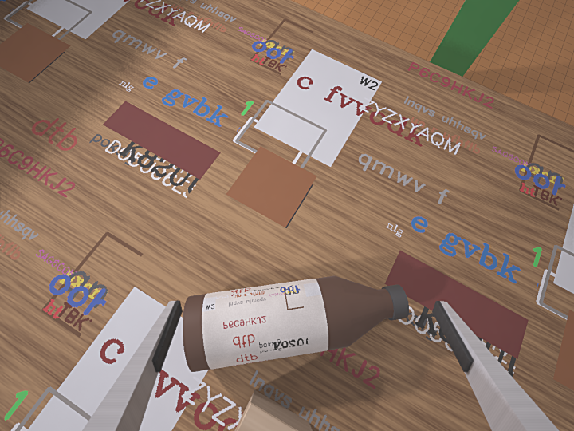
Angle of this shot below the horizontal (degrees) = 70
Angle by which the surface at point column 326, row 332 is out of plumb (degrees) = 59
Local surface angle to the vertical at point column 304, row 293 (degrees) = 57
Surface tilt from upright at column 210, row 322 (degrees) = 82
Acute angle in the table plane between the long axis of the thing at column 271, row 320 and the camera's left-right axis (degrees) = 8
